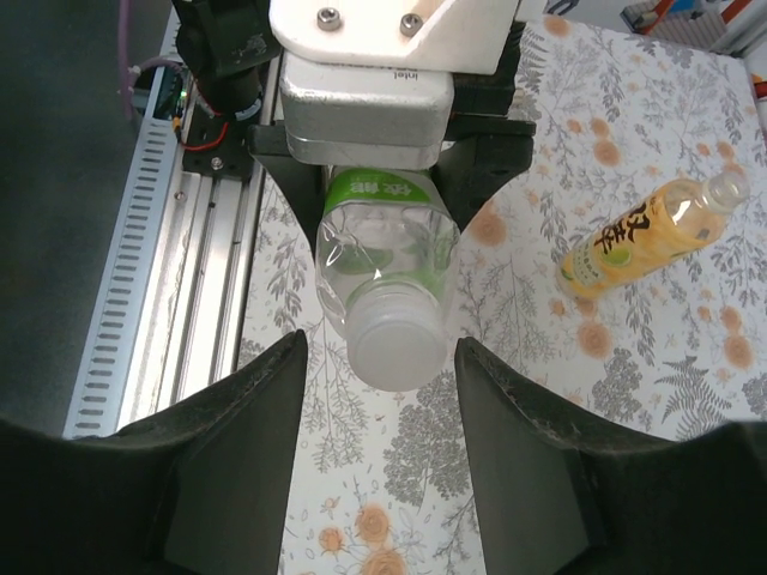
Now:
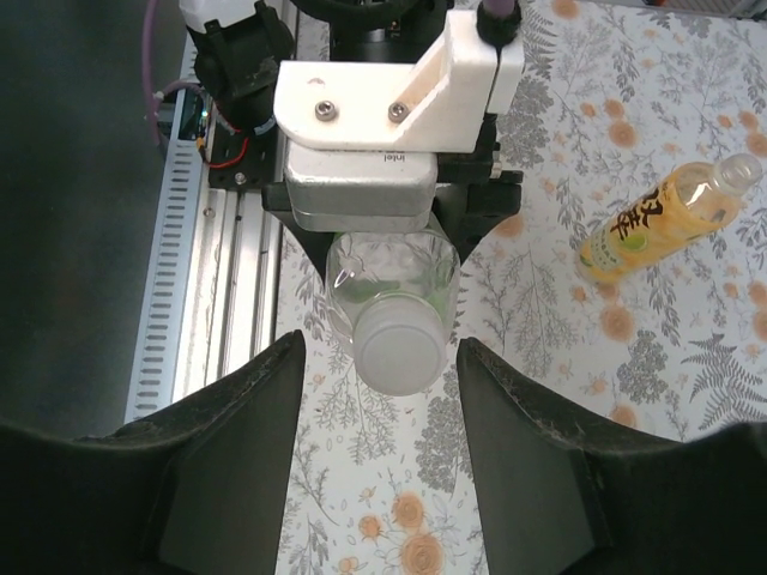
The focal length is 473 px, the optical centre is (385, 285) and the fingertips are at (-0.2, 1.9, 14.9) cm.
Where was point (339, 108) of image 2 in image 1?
[345, 18]
